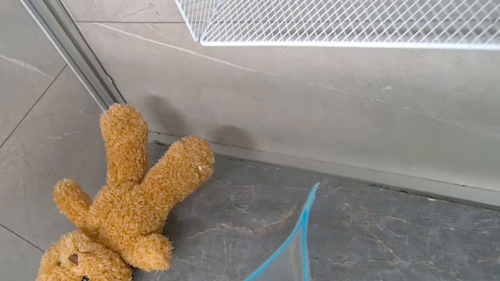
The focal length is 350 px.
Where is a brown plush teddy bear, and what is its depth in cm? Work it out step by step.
Location: (117, 240)
Edge pixels: (53, 194), (172, 249)
Apparent size = √((172 - 53)² + (249 - 194)²) = 131 px
Physical size ≈ 20.2 cm
Distance = focal length · physical size / apparent size = 350 · 20.2 / 131 = 54.0 cm
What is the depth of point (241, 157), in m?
0.611
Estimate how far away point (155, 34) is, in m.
0.506
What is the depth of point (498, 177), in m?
0.439
